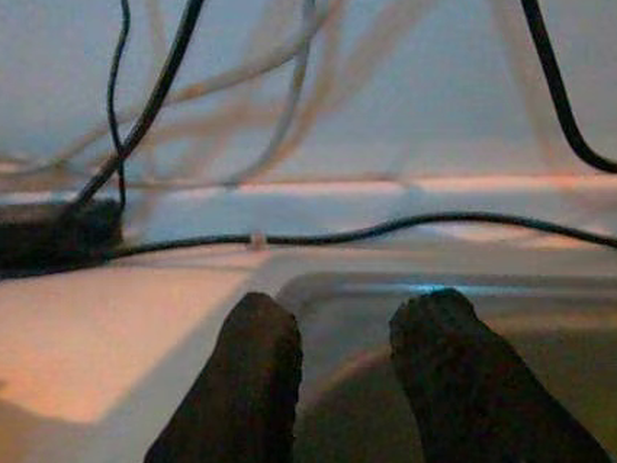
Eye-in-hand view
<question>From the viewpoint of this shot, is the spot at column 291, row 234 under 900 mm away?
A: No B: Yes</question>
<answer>B</answer>
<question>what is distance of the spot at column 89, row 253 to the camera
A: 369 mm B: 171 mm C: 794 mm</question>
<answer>A</answer>
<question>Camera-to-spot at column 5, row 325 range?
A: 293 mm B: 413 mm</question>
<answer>A</answer>
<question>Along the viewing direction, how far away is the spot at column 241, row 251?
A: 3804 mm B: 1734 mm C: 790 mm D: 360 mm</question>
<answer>D</answer>
